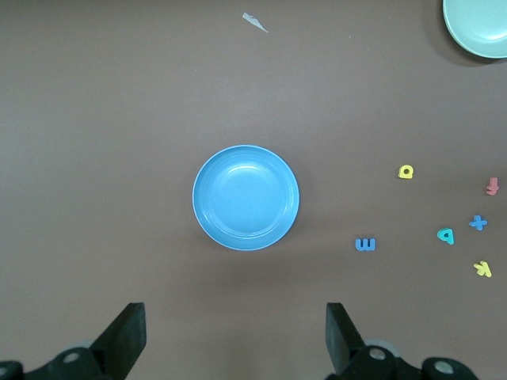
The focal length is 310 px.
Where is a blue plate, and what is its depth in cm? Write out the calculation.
Pixel: (245, 195)
Edge pixels: (208, 160), (283, 235)
Apparent size = √((283 - 208)² + (235 - 160)²) = 106 px
True size ≈ 19.7 cm
Depth = focal length · true size / apparent size = 310 · 19.7 / 106 = 57.6 cm
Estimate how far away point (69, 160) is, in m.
0.589
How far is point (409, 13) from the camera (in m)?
0.547
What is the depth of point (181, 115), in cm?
57.5
